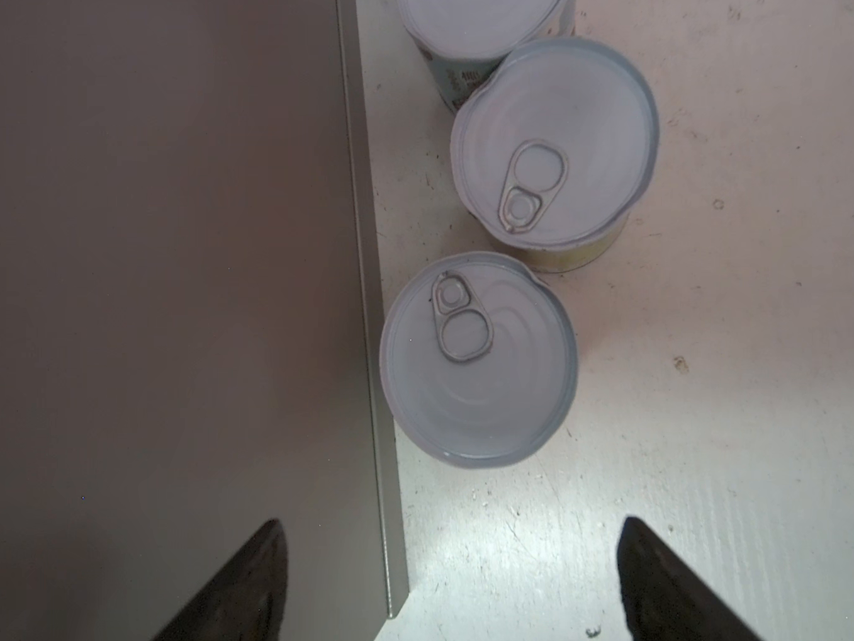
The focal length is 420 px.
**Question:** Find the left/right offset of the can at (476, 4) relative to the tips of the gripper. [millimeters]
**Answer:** right: 15

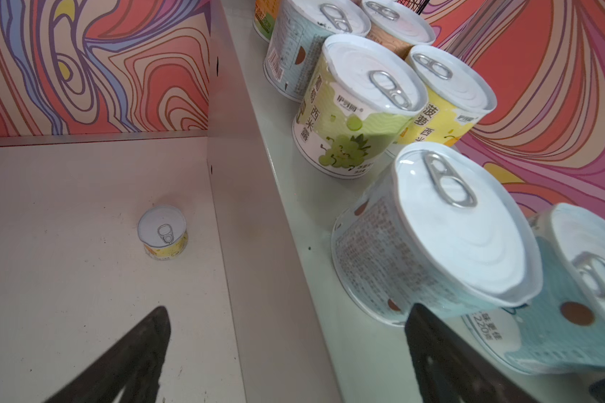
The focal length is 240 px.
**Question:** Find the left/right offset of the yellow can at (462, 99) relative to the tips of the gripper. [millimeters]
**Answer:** right: 133

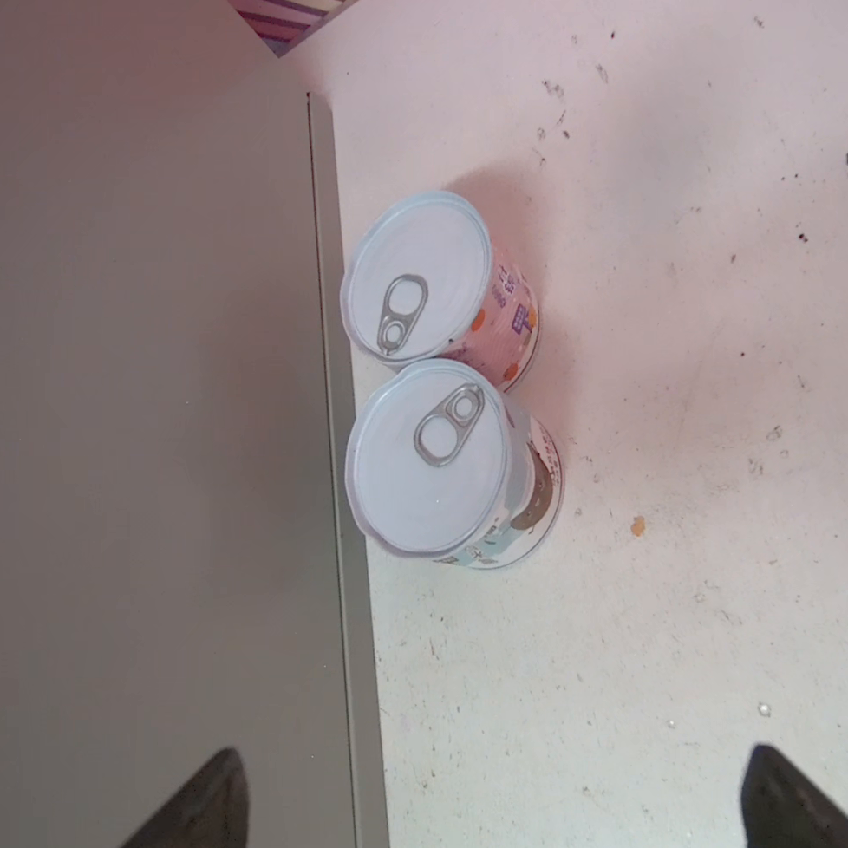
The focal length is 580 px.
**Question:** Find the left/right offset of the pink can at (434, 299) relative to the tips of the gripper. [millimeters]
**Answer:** left: 18

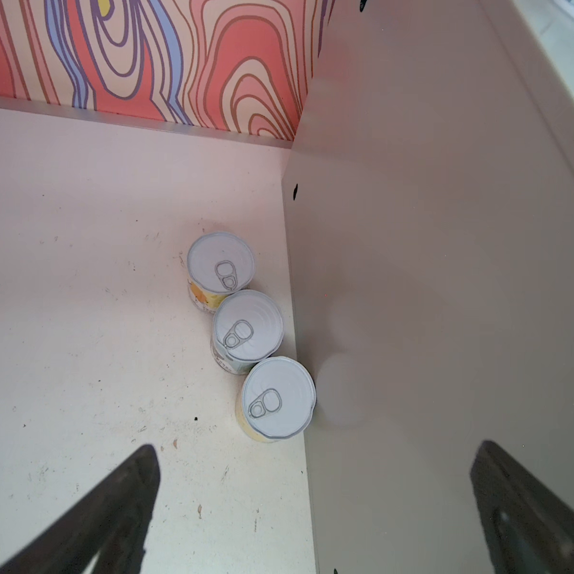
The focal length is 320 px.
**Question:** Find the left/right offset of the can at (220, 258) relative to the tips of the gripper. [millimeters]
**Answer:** left: 102

